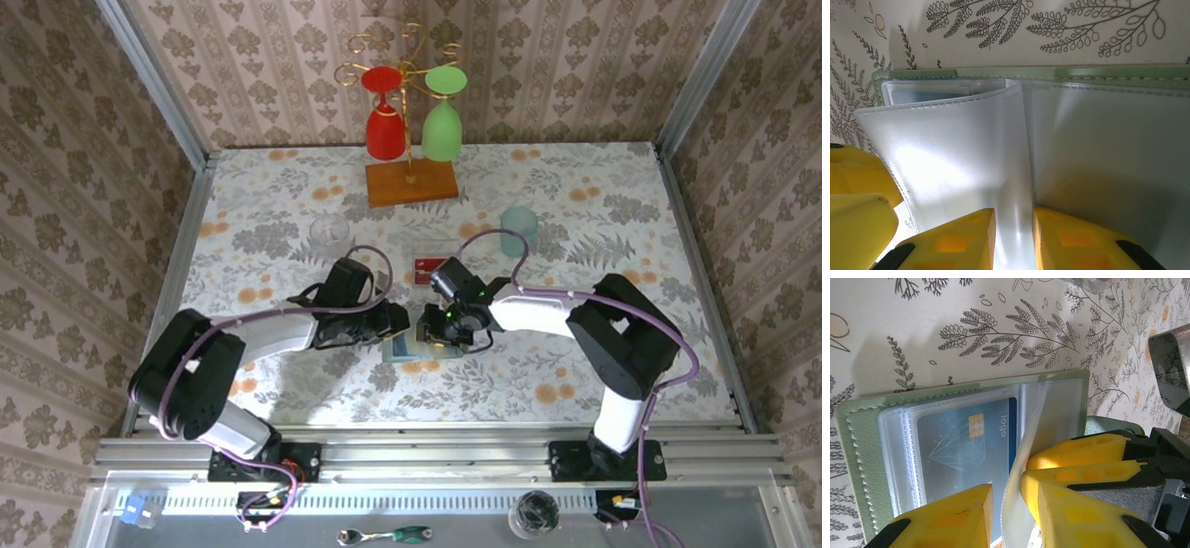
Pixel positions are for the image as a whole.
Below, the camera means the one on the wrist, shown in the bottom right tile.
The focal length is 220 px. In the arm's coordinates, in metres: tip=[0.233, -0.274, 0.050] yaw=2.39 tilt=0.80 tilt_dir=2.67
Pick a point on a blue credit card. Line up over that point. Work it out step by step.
Blue credit card: at (968, 440)
Where the gripper would land: (982, 473)
Offset right in the image ≈ -0.007 m
Offset up in the image ≈ 0.019 m
Image right, in the arm's axes = (cos(yaw), sin(yaw)) = (cos(2.39), sin(2.39)) = (-0.731, 0.683)
Image up, in the arm's axes = (-sin(yaw), cos(yaw)) = (-0.683, -0.731)
Move = offset right · image right + offset up · image up = -0.007 · (-0.731, 0.683) + 0.019 · (-0.683, -0.731) = (-0.008, -0.019) m
Target = tip + move = (0.233, -0.274) + (-0.008, -0.019) = (0.225, -0.293) m
Length of the move = √((-0.008)² + (-0.019)²) = 0.021 m
Lined up already (within 0.02 m)? 0.021 ≥ 0.02, so no
